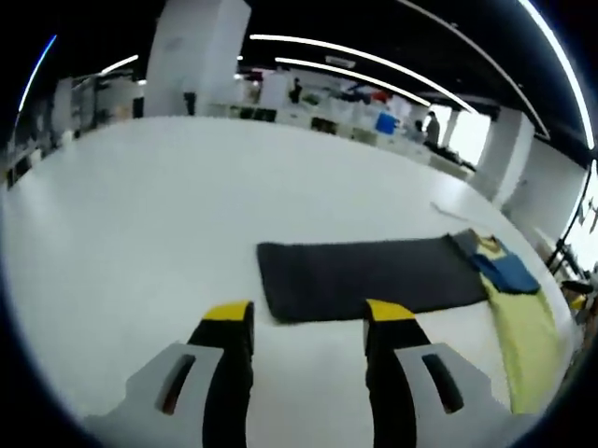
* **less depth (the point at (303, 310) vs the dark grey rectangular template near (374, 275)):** point at (303, 310)
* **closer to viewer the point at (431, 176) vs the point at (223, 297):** point at (223, 297)
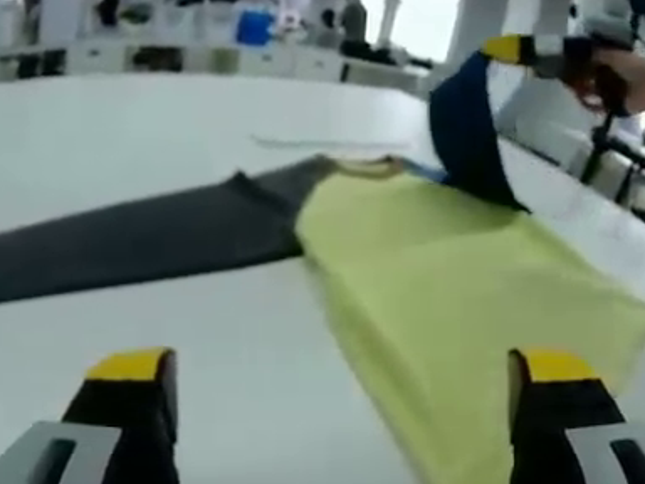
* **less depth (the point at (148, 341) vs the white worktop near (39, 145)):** point at (148, 341)
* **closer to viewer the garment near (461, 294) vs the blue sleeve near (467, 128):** garment
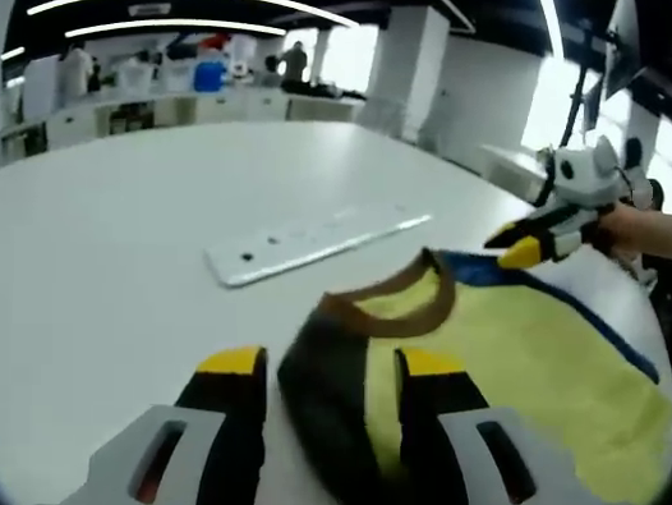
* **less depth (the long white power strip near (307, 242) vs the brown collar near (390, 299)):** brown collar
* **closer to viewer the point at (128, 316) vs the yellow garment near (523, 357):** point at (128, 316)
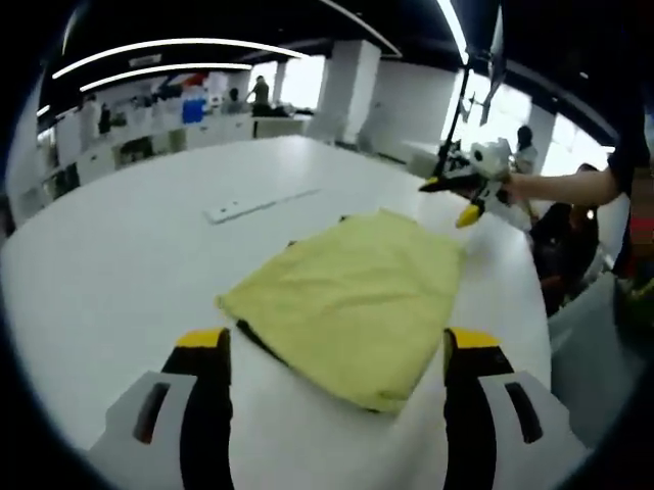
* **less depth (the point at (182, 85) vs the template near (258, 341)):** template near (258, 341)
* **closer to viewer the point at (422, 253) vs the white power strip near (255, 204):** point at (422, 253)
